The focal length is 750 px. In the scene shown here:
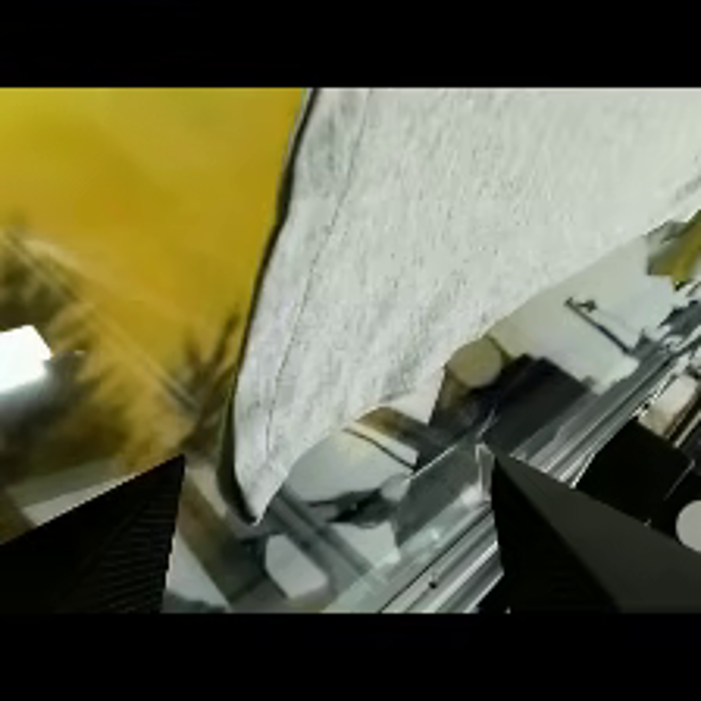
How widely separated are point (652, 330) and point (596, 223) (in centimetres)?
30.1

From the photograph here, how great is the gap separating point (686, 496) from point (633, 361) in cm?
17.7

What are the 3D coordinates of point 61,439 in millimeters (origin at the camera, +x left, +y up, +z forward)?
(61, -18, 172)

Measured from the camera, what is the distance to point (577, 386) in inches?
20.84

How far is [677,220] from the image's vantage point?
1.429 feet

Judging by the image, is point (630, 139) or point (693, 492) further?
point (693, 492)

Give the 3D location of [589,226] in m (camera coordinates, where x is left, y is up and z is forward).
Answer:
(-0.117, 0.060, 0.333)

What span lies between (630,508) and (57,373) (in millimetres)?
668

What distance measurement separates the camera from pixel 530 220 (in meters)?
0.281

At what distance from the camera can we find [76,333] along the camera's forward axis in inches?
6.08

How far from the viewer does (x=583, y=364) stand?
0.501 meters

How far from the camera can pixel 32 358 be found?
0.150 meters

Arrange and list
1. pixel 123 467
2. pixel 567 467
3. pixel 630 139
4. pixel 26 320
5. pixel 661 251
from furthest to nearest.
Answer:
pixel 567 467, pixel 661 251, pixel 630 139, pixel 123 467, pixel 26 320

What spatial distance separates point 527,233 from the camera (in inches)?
11.26

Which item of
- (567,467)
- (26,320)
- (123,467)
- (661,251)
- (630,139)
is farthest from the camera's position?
(567,467)

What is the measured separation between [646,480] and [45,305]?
2.229 feet

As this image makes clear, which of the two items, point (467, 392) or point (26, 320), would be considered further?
point (467, 392)

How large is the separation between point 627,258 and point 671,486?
0.368 metres

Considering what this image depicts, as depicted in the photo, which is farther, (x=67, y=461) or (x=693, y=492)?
(x=693, y=492)

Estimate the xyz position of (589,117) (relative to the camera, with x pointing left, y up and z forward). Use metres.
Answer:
(-0.091, 0.085, 0.260)

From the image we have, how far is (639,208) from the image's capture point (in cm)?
36.7

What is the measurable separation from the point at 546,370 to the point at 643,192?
121 millimetres

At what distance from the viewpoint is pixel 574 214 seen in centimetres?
31.0
